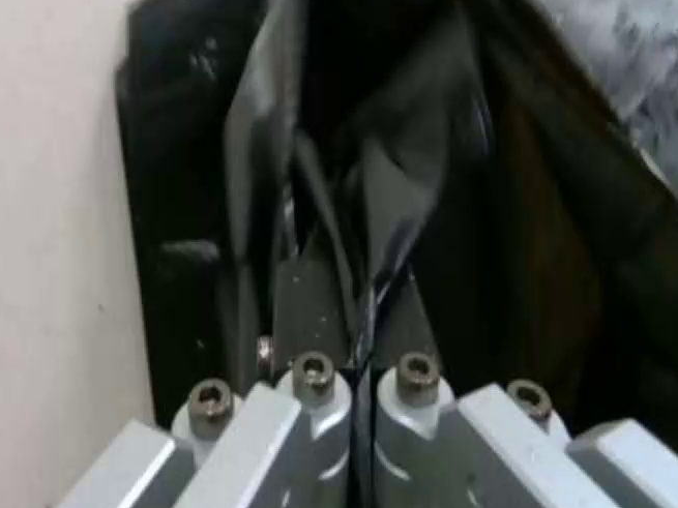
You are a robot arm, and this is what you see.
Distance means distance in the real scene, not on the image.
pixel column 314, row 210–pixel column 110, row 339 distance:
28 centimetres.
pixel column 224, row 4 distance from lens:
31 centimetres.
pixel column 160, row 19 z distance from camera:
31 centimetres.
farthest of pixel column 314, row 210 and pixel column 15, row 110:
Pixel column 15, row 110.
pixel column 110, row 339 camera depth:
37 centimetres.
